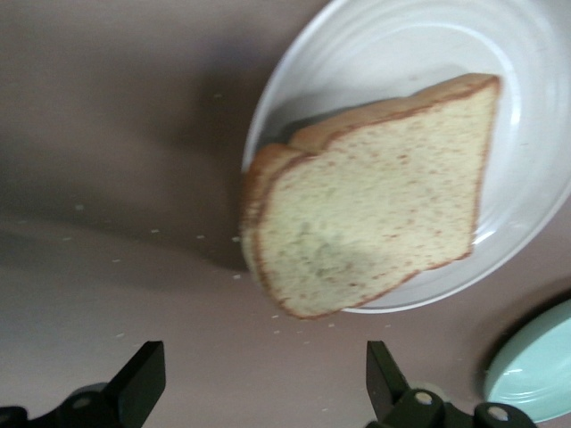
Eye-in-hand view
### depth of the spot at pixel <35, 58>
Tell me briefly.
Approximately 14.1 centimeters.

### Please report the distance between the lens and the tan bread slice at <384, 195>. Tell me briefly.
Approximately 17.2 centimeters.

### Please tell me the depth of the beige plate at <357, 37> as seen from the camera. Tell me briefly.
15.1 centimeters.

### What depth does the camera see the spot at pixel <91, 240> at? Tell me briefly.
Maybe 18.9 centimeters.

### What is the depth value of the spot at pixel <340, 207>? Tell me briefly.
Looks like 16.4 centimeters.

